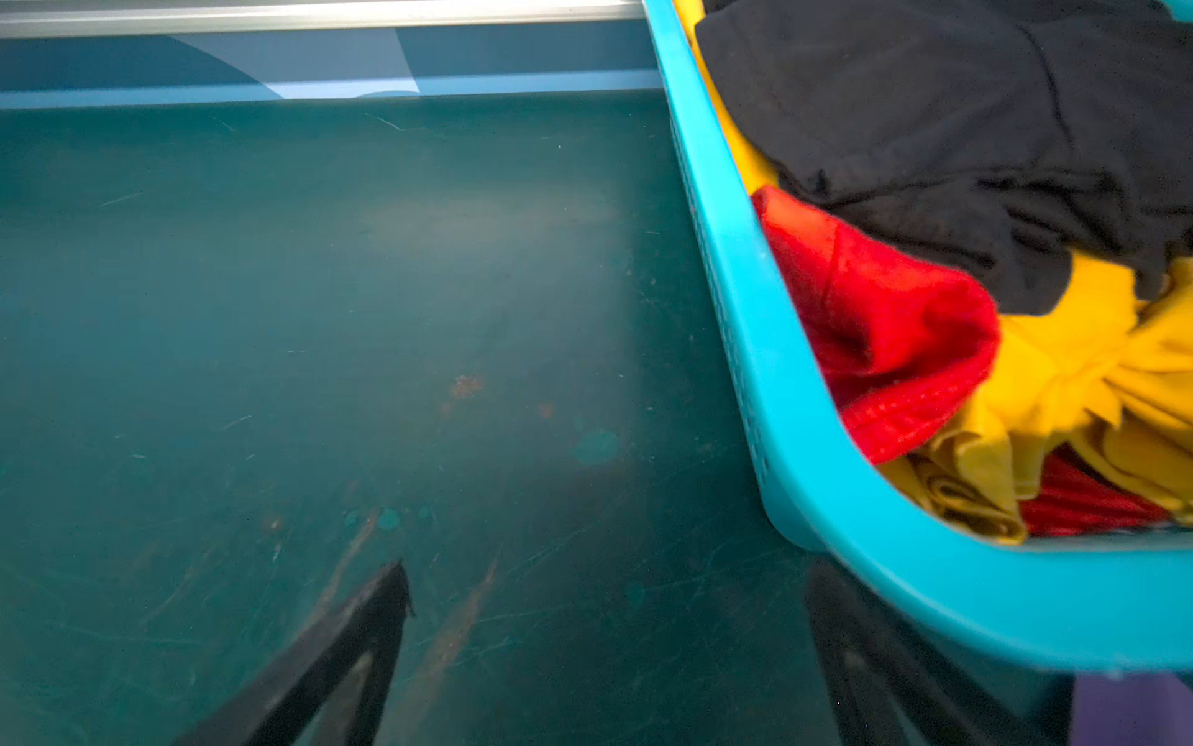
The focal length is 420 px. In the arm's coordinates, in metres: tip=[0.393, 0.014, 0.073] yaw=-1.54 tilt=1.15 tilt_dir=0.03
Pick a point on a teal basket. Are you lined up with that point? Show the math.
Teal basket: at (1066, 604)
Spot straight below the gripper: (590, 637)
Offset right in the image: about 0.062 m
Offset up in the image: about -0.011 m (measured in the arm's xy plane; from this camera angle, the point appears above the landing spot)
Image right, in the arm's axes = (cos(yaw), sin(yaw)) = (cos(-1.54), sin(-1.54)) = (0.031, -1.000)
Image up, in the arm's axes = (-sin(yaw), cos(yaw)) = (1.000, 0.031)
Move = offset right * image right + offset up * image up = 0.062 * (0.031, -1.000) + (-0.011) * (1.000, 0.031) = (-0.009, -0.062) m
Goal = tip + move = (0.393, 0.014) + (-0.009, -0.062) = (0.384, -0.048) m
Distance to move = sqrt((-0.009)^2 + (-0.062)^2) = 0.063 m
Lined up (within 0.02 m)? 0.063 >= 0.02, so no
